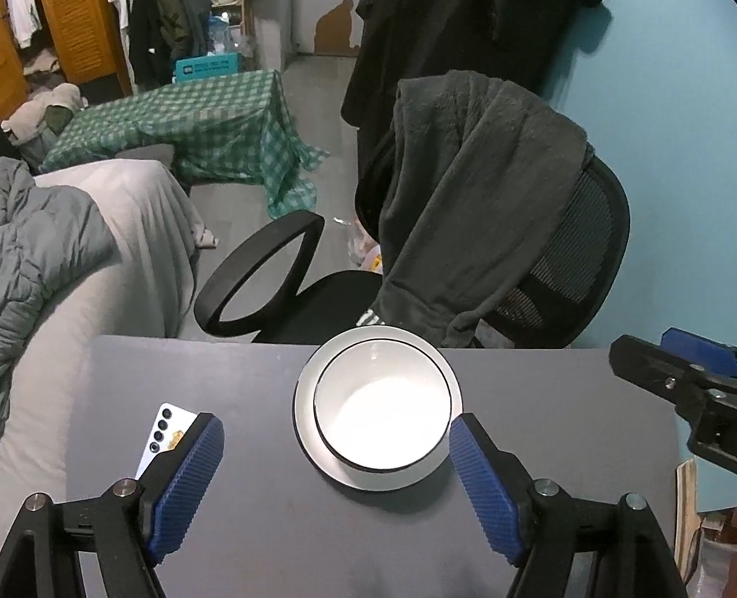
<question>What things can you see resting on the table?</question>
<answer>A bowl, a plate and a phone</answer>
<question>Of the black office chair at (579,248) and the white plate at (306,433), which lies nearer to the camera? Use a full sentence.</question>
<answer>Depth-wise, of the black office chair at (579,248) and the white plate at (306,433), the nearer is the white plate.</answer>
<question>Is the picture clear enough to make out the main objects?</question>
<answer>Yes, fairly clear</answer>
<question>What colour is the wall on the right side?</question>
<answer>Light blue</answer>
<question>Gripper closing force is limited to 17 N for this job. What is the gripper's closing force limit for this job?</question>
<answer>17 N</answer>
